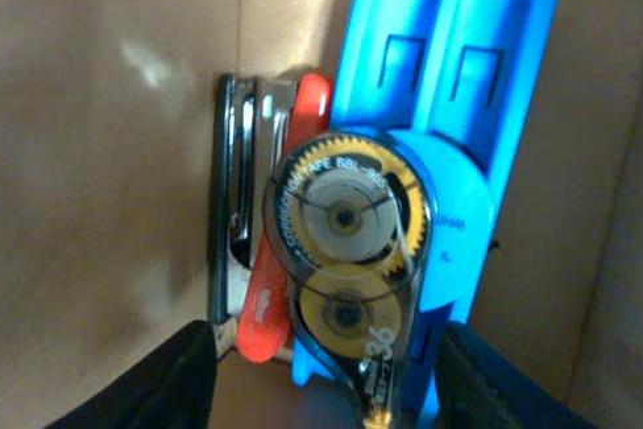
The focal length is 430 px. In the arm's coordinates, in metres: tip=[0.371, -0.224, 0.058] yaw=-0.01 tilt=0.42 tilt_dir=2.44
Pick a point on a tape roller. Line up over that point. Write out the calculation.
Tape roller: at (352, 258)
Where the gripper would land: (345, 301)
Error right in the image ≈ 0.002 m
Error up in the image ≈ 0.013 m
Image right, in the arm's axes = (cos(yaw), sin(yaw)) = (cos(-0.01), sin(-0.01)) = (1.000, -0.010)
Image up, in the arm's axes = (-sin(yaw), cos(yaw)) = (0.010, 1.000)
Move = error right * image right + error up * image up = 0.002 * (1.000, -0.010) + 0.013 * (0.010, 1.000) = (0.002, 0.013) m
New position = tip + move = (0.371, -0.224) + (0.002, 0.013) = (0.373, -0.211) m
Length of the move = sqrt(0.002^2 + 0.013^2) = 0.013 m
Already lined up (within 0.02 m)? 0.013 < 0.02, so yes
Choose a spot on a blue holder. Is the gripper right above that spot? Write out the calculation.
Blue holder: at (464, 33)
Where the gripper would land: (345, 301)
Error right in the image ≈ 0.025 m
Error up in the image ≈ 0.072 m
Image right, in the arm's axes = (cos(yaw), sin(yaw)) = (cos(-0.01), sin(-0.01)) = (1.000, -0.010)
Image up, in the arm's axes = (-sin(yaw), cos(yaw)) = (0.010, 1.000)
Move = error right * image right + error up * image up = 0.025 * (1.000, -0.010) + 0.072 * (0.010, 1.000) = (0.026, 0.072) m
New position = tip + move = (0.371, -0.224) + (0.026, 0.072) = (0.397, -0.152) m
Length of the move = sqrt(0.026^2 + 0.072^2) = 0.077 m
Lined up (within 0.02 m)? 0.077 >= 0.02, so no
